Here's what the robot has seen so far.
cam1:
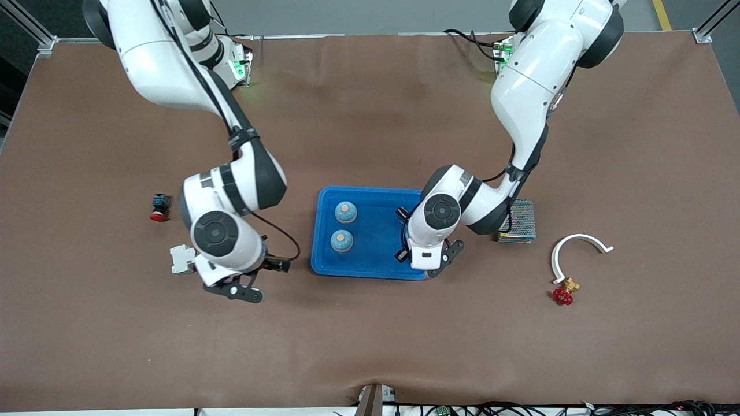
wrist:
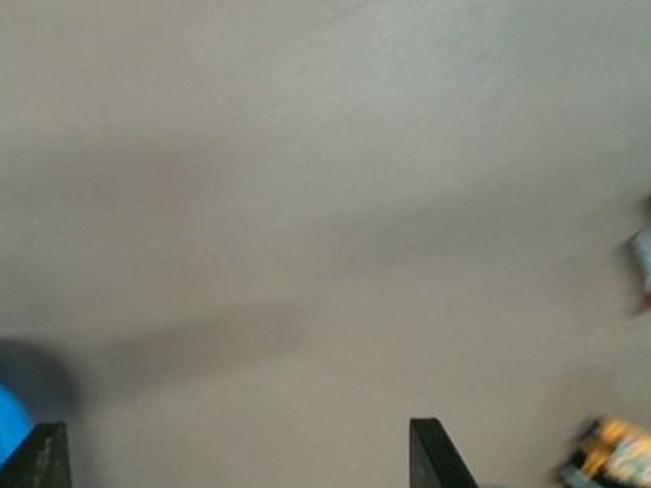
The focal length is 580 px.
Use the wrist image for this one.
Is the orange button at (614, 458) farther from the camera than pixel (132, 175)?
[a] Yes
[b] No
a
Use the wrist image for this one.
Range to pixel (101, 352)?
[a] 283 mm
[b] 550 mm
a
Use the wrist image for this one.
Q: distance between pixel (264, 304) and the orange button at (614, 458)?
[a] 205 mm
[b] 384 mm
a
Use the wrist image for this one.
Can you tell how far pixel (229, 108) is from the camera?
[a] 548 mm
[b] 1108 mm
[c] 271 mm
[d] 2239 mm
c
